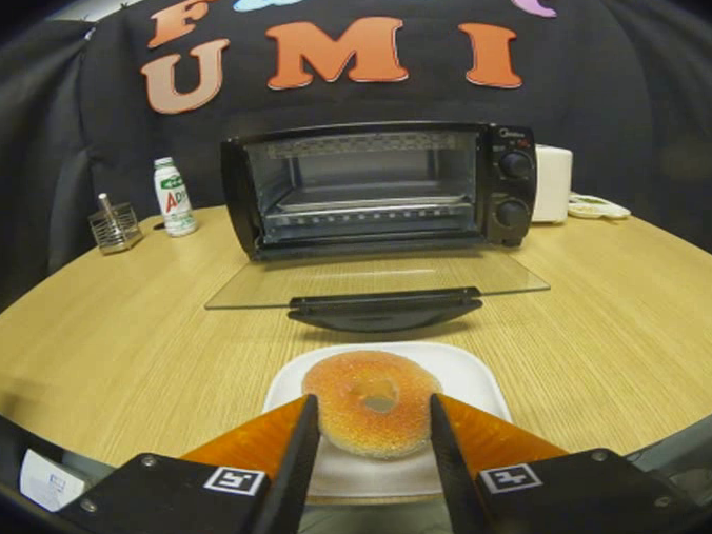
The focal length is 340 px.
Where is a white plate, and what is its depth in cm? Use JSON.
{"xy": [475, 371], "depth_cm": 22.2}
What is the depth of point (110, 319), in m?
0.309
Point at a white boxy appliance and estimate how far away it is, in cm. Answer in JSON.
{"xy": [551, 184], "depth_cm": 47.9}
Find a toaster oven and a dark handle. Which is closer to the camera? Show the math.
Toaster oven: at (377, 188), depth: about 51.4 cm
Dark handle: at (383, 308), depth: about 26.3 cm
Depths: 26.3 < 51.4
Closer to the camera: dark handle
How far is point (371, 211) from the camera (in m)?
0.405
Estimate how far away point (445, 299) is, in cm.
26.3
